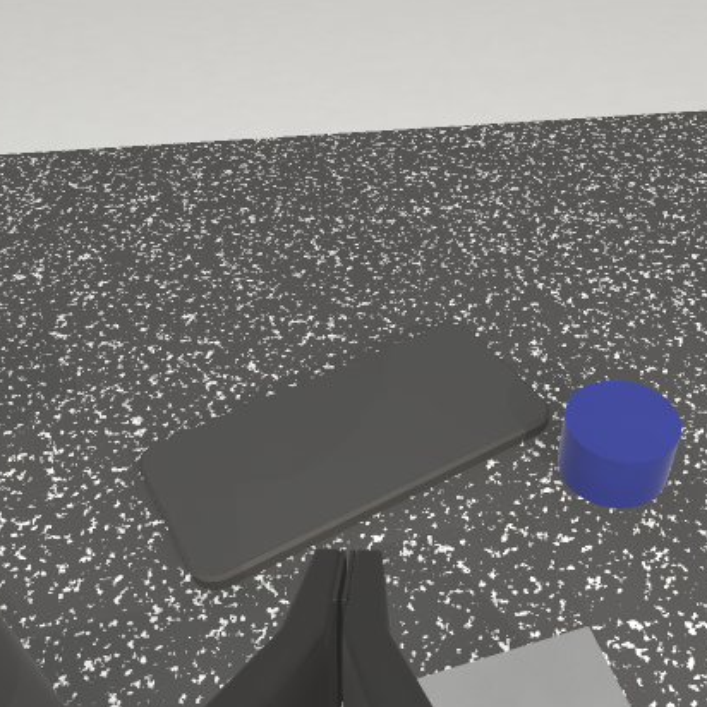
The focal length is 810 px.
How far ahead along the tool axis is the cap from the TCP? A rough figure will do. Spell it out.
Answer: one hundred fifty-eight millimetres
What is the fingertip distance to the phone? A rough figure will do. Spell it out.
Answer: one hundred eighty-four millimetres
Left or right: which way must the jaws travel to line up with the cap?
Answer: right
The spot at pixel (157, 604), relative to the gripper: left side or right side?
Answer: left
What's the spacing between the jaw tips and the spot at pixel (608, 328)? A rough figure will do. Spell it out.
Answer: two hundred seventy-four millimetres
